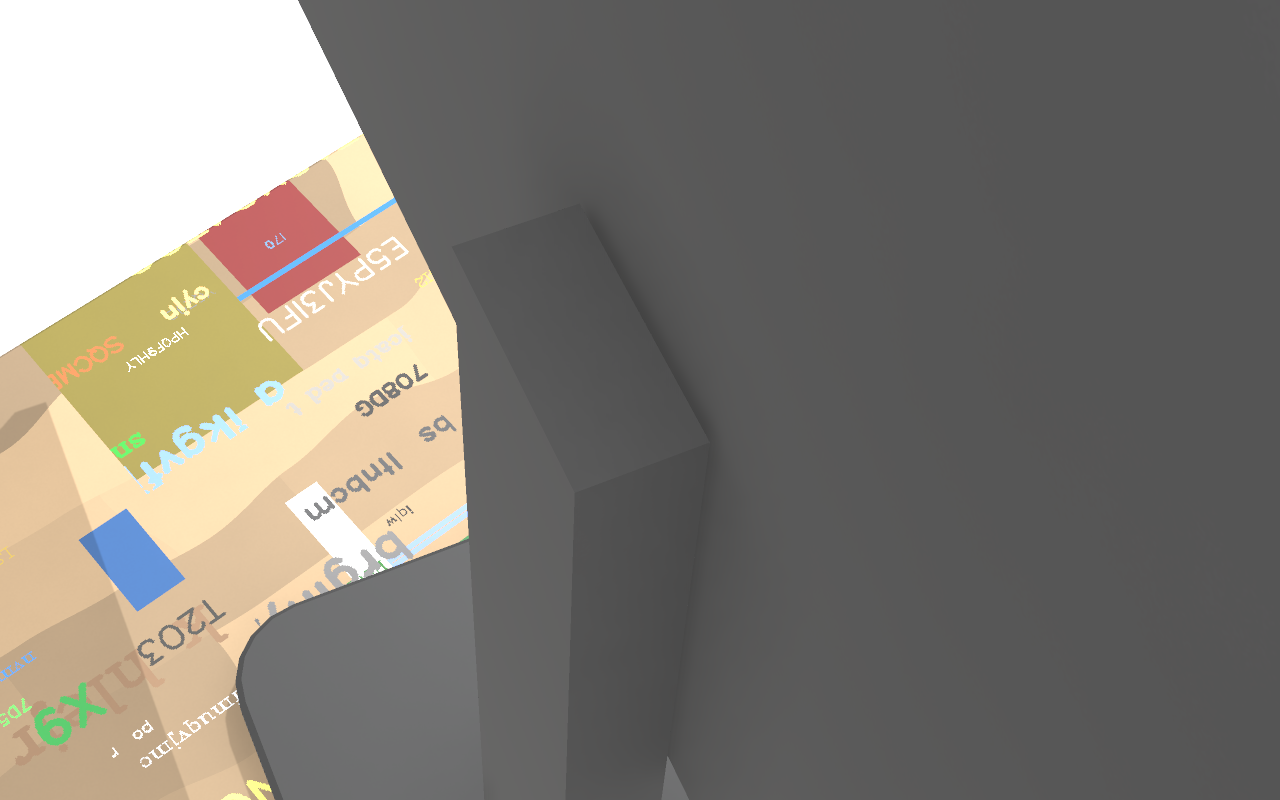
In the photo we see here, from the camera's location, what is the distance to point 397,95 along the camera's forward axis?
0.509 m

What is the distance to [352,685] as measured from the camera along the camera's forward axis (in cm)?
62.0

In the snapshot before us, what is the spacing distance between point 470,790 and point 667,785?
57 millimetres

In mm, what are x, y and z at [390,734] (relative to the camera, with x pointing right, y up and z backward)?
(-73, -98, -613)

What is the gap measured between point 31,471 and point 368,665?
13.3 centimetres

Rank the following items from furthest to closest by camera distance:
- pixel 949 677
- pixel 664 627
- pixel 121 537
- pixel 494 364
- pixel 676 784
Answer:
pixel 121 537, pixel 676 784, pixel 664 627, pixel 494 364, pixel 949 677

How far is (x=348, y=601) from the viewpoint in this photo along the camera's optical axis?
2.083ft

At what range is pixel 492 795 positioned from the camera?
58.1 cm

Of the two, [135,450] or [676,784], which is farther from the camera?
[135,450]

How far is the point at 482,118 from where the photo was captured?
435 mm

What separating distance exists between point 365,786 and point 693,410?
27.9 cm

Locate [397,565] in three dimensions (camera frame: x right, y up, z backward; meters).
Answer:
(-0.075, -0.051, -0.644)

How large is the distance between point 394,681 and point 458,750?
0.096ft

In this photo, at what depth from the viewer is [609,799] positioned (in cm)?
47.8

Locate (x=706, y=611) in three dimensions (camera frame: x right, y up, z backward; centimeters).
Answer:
(1.3, -4.1, -40.1)

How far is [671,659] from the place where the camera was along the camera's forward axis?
426mm

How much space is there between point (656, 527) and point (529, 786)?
157 mm

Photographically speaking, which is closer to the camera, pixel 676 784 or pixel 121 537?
pixel 676 784

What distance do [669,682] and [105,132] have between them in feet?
5.199

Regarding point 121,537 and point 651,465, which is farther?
point 121,537

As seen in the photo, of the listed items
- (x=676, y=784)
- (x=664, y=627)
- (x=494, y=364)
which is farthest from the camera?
(x=676, y=784)

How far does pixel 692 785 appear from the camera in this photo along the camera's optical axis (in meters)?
0.465

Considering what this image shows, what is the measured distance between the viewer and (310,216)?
0.724 metres
